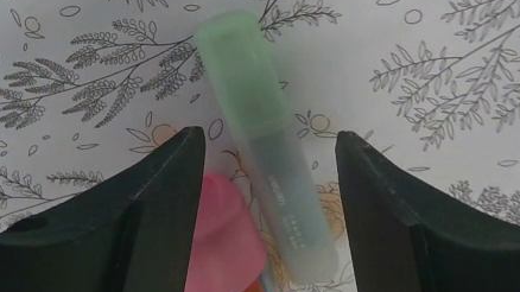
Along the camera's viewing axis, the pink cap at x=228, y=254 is 0.166 meters out.
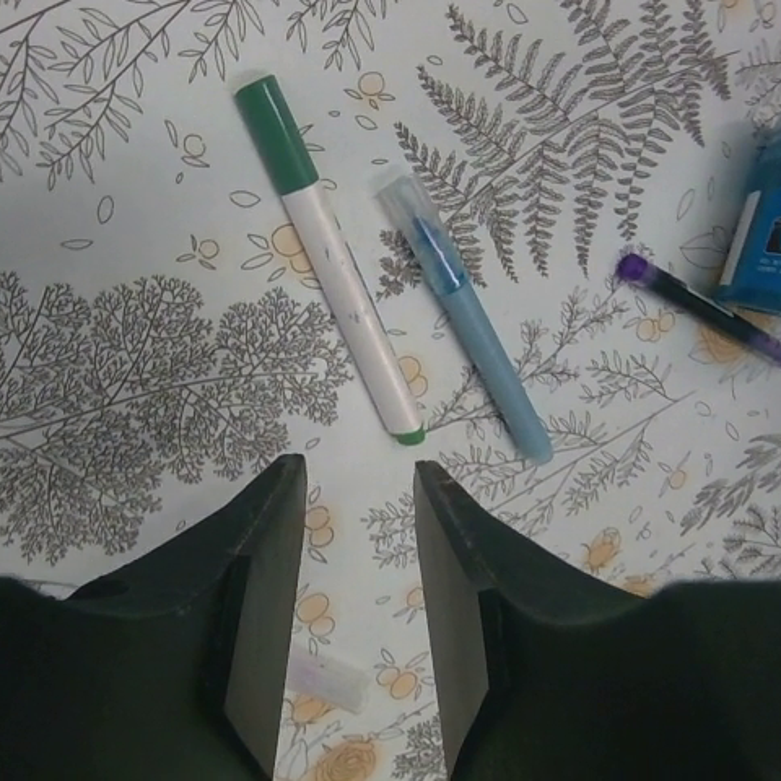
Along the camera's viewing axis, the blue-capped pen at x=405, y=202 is 0.198 meters out.
